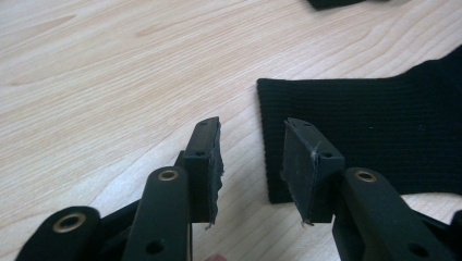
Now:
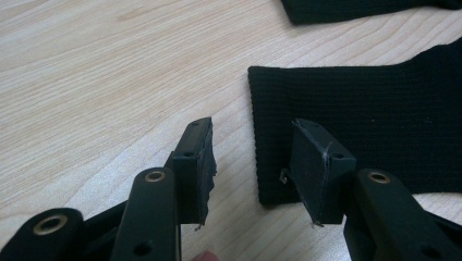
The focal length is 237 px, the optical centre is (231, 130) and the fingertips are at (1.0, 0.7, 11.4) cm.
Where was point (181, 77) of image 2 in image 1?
[195, 88]
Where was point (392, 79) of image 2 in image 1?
[388, 91]
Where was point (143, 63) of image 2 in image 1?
[160, 75]
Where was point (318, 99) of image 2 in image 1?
[321, 108]
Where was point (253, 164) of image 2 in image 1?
[263, 166]
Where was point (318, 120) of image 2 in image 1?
[321, 126]
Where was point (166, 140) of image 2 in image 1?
[182, 145]
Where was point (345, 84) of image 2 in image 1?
[345, 95]
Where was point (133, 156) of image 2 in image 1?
[153, 159]
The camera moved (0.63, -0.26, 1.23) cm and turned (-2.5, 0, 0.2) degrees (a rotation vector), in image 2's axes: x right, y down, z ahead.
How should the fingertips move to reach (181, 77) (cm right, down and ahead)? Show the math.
In image 1: (195, 88)
Lens distortion: small
Corrected for the turn = (195, 88) rotated by (2.5, 0, -0.2) degrees = (195, 77)
Shift in x = 195 - 181 = 14 px
Pixels from centre = 195 - 231 = -36 px
Depth = (focal length · move right - pixels from centre · move ahead) / shift = (237 · 0.63 - (-36) · 1.23) / 14 = (149.31 - (-44.28)) / 14 = 193.59 / 14 = 13.8 cm
Right of the camera = (x - centre x) · depth / focal length = (181 - 231) · 13.8 / 237 = -2.9 cm
Down from the camera = (y - centre y) · depth / focal length = (77 - 130) · 13.8 / 237 = -3.1 cm
Offset = (right, down, depth) - fingertips = (-2.9, -3.1, 13.8) - (1.0, 0.7, 11.4) = (-3.9, -3.8, 2.4) cm
Between the fingers? no
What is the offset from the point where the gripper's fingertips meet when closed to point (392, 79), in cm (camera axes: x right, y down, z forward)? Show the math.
In image 1: (388, 91)
Lens distortion: small
Corrected for the turn = (388, 91) rotated by (2.5, 0, -0.2) degrees = (389, 80)
Shift in x = 389 - 392 = -3 px, too small to triangulate
Estimated depth ≈ 13.4 cm
Right of the camera = (x - centre x) · depth / focal length = (392 - 231) · 13.4 / 237 = 9.1 cm
Down from the camera = (y - centre y) · depth / focal length = (79 - 130) · 13.4 / 237 = -2.9 cm
Offset = (right, down, depth) - fingertips = (9.1, -2.9, 13.4) - (1.0, 0.7, 11.4) = (8.1, -3.6, 2.0) cm
Between the fingers? no
